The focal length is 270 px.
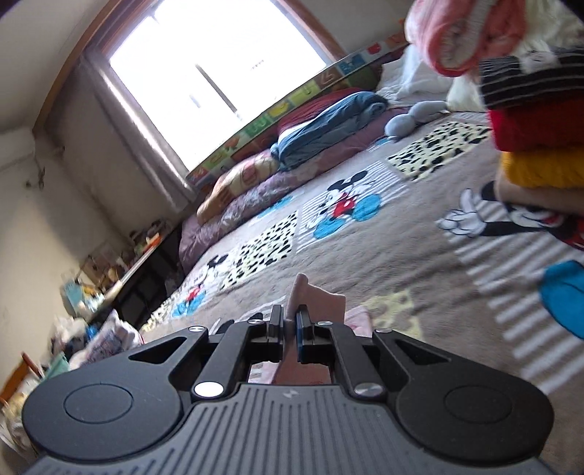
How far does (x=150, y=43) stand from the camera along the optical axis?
1337 millimetres

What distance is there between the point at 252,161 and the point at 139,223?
122.7 centimetres

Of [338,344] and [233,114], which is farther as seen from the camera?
[233,114]

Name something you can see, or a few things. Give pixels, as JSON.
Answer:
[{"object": "window", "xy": [219, 65]}]

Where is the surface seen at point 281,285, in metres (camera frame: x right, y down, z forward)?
(-0.016, 0.078, 0.536)

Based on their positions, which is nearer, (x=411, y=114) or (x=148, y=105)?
(x=411, y=114)

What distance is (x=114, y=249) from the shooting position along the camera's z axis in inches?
77.12

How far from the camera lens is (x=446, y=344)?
220 millimetres

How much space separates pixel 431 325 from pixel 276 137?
4.914ft

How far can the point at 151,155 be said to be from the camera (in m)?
1.566

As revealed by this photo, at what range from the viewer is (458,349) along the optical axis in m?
0.206

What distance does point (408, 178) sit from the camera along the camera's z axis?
1.783ft

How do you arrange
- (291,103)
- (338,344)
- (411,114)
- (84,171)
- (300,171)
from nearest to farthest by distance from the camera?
(338,344), (411,114), (300,171), (291,103), (84,171)

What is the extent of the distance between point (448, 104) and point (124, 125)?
1.856 meters

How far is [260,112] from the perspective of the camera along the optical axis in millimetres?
1479

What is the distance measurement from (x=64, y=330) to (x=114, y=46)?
198.3 centimetres

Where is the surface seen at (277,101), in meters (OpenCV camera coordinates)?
(-0.070, -0.844, 1.415)

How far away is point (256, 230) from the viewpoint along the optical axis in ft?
3.413
